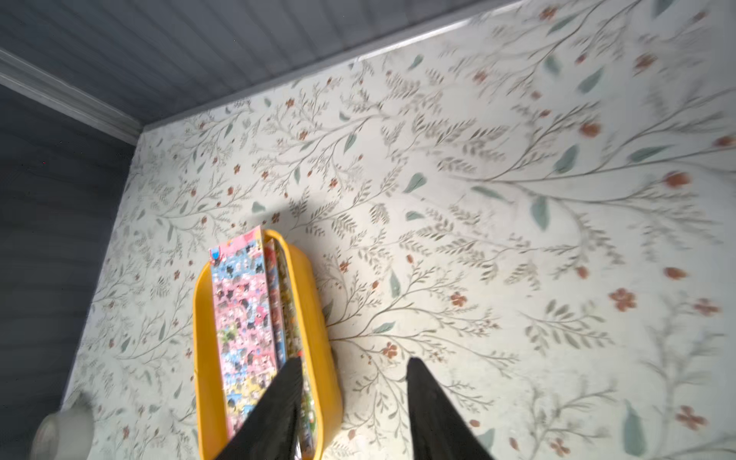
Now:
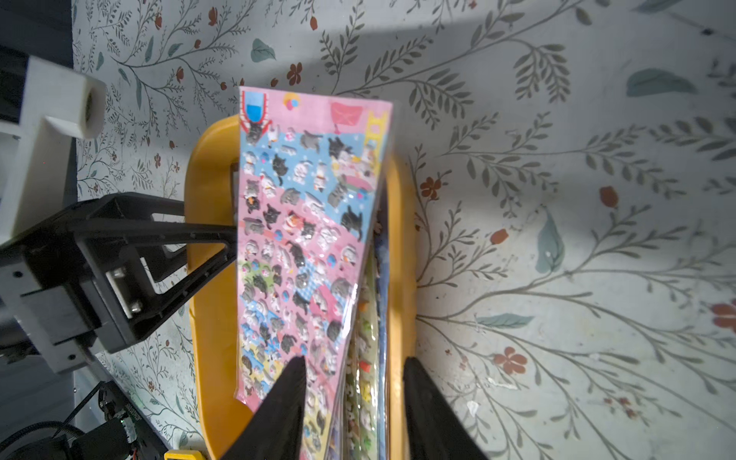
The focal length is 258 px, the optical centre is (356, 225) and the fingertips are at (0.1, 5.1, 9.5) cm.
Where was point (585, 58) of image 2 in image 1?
[391, 208]
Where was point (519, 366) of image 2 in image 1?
[394, 352]
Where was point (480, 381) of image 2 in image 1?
[379, 369]
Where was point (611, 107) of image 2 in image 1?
[403, 224]
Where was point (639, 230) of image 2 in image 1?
[422, 270]
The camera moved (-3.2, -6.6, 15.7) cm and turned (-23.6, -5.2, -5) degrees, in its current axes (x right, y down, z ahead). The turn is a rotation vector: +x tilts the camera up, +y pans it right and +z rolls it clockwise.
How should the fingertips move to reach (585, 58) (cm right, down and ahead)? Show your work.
Match in image 1: (391, 208)
Lens distortion: small
Corrected for the turn = (391, 208) rotated by (23.6, 5.2, 5) degrees = (428, 95)
Disparity in x = 428 - 585 = -157 px
Pixels from centre = 428 - 356 = 72 px
Depth = (focal length * move right - pixels from centre * move ahead) / disparity = (258 * (-3.2) - 72 * 15.7) / (-157) = (-825.6 - 1130.4) / (-157) = -1956 / (-157) = 12.5 cm
Right of the camera ≈ 11.2 cm
Down from the camera ≈ -7.6 cm
Offset = (right, down, depth) - fingertips = (11.2, -7.6, 12.5) - (0.1, 5.1, 9.5) = (11.1, -12.7, 3.0) cm
Is that point where the fingertips would close? no
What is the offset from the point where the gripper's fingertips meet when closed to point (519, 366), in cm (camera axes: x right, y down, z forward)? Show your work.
Match in image 1: (394, 352)
Lens distortion: small
Corrected for the turn = (394, 352) rotated by (23.6, 5.2, 5) degrees = (407, 241)
Disparity in y = 241 - 366 = -125 px
Pixels from centre = 241 - 225 = 16 px
Depth = (focal length * move down - pixels from centre * move ahead) / disparity = (258 * (-6.6) - 16 * 15.7) / (-125) = (-1702.8 - 251.2) / (-125) = -1954 / (-125) = 15.6 cm
Right of the camera ≈ 9.9 cm
Down from the camera ≈ 8.0 cm
Offset = (right, down, depth) - fingertips = (9.9, 8.0, 15.6) - (0.1, 5.1, 9.5) = (9.8, 2.9, 6.1) cm
Is that point where the fingertips would close? no
